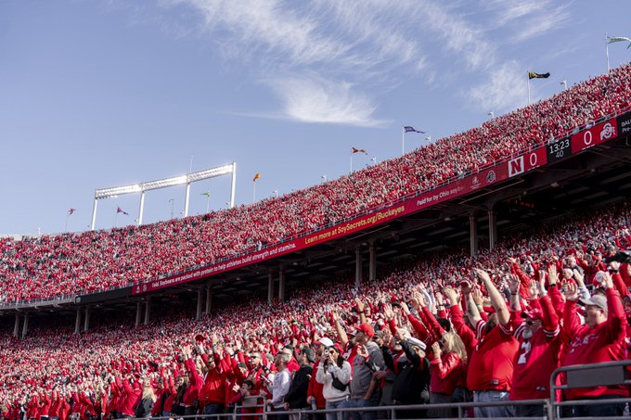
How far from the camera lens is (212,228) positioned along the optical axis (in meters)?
49.6

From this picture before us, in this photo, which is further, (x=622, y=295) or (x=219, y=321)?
(x=219, y=321)

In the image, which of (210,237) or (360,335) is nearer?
(360,335)

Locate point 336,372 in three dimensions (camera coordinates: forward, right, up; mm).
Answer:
(8586, 275, -2136)

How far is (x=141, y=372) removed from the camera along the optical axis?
23203 millimetres

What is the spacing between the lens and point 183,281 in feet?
130

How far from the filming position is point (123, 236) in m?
56.4

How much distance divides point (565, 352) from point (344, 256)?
29357mm

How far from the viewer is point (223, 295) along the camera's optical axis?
44719 millimetres

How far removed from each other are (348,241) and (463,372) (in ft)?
82.9

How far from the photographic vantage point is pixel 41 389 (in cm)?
2195

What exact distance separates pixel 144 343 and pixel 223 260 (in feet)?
21.0

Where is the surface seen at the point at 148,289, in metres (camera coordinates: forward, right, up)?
(41.41, -10.63, -5.06)

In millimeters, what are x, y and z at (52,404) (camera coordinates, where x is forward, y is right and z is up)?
(20625, -8314, -6159)

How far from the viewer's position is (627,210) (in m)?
22.5

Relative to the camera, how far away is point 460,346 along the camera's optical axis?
709cm

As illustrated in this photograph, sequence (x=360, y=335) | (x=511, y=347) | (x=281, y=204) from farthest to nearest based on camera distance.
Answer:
(x=281, y=204)
(x=360, y=335)
(x=511, y=347)

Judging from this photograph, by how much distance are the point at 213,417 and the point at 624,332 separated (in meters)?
8.31

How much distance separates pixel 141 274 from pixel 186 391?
3482cm

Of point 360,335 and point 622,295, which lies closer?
point 622,295

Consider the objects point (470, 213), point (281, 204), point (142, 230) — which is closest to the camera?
point (470, 213)

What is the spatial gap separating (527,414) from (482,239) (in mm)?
25800

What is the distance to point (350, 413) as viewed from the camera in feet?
27.5
